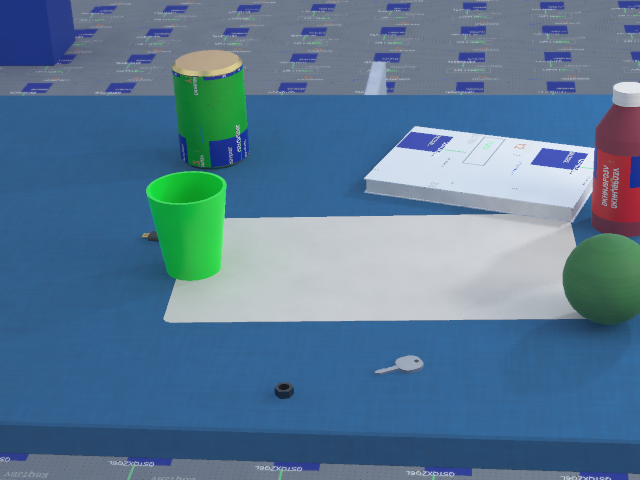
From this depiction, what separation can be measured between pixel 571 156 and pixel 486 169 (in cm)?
9.2

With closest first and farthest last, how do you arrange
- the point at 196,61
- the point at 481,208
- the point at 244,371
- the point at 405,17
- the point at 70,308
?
the point at 244,371 → the point at 70,308 → the point at 481,208 → the point at 196,61 → the point at 405,17

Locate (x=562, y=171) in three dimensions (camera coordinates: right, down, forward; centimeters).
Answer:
(24.2, -6.8, 136.2)

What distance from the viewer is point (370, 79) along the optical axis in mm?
3455

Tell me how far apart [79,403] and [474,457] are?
0.306 metres

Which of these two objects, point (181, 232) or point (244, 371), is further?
point (181, 232)

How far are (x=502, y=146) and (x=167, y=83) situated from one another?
2881 millimetres

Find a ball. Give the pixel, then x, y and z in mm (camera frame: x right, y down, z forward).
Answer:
(604,279), at (225, 31, 1080)

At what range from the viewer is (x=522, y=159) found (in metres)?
1.393

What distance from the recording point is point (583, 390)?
1.039 metres

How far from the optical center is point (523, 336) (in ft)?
3.652

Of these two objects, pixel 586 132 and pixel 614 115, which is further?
pixel 586 132

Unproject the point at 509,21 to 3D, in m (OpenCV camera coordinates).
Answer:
(0.637, -0.735, 4.593)

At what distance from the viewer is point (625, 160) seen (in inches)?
48.38

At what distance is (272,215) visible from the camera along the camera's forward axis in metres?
1.339

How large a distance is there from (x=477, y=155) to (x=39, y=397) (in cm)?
55.4

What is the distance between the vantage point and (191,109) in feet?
4.644

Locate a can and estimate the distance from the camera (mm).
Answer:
(211, 109), 1411 mm

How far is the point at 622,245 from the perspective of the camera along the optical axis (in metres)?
1.091
